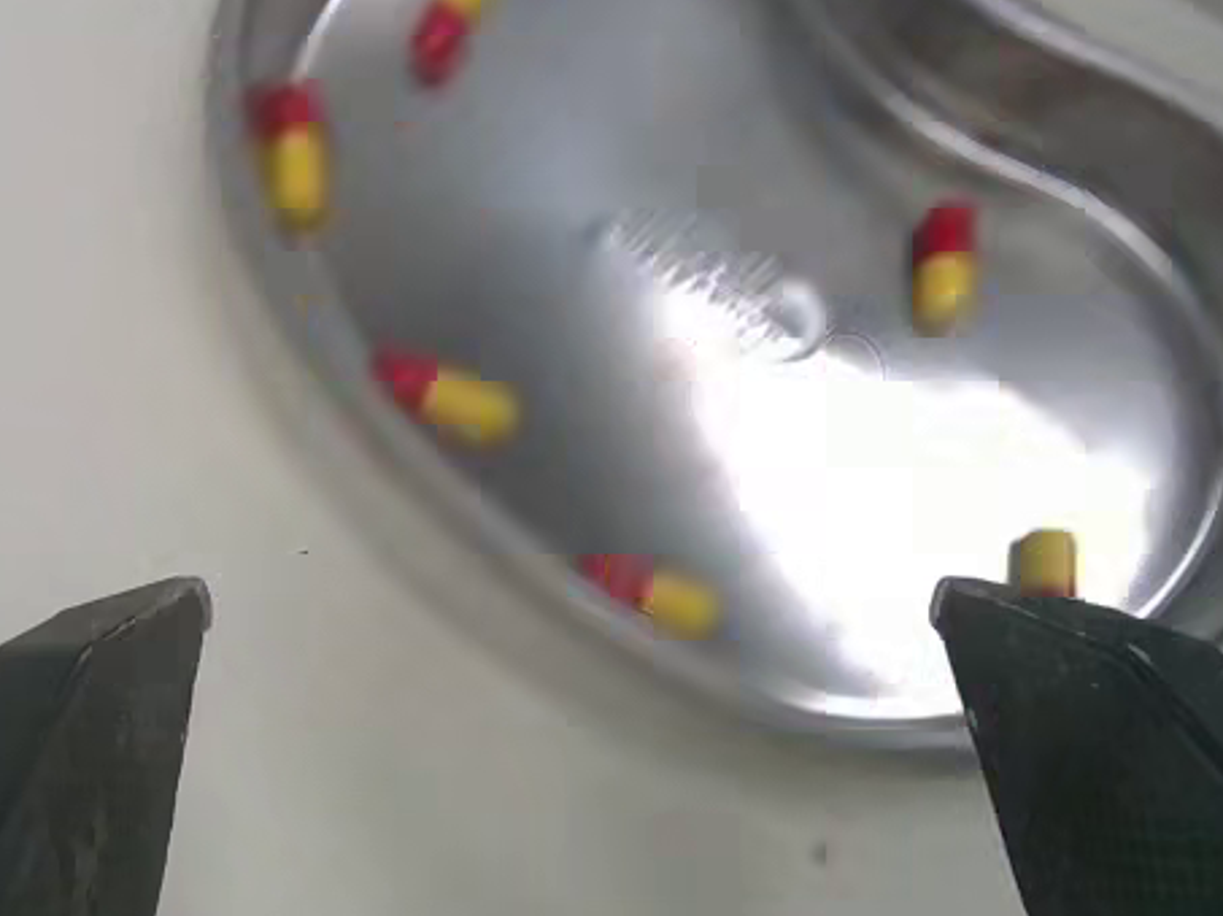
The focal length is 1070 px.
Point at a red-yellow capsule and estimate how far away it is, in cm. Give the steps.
Position in the image: (670, 598)
Edges: (583, 557), (719, 624)
Apparent span = sqrt((719 - 583)^2 + (624 - 557)^2) = 152 px
Actual span: about 2.2 cm
Distance from the camera = focal length * actual span / apparent span = 1070 * 2.2 / 152 = 15.5 cm
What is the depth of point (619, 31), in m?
0.177
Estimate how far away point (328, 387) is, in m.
0.157
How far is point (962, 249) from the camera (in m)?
0.159
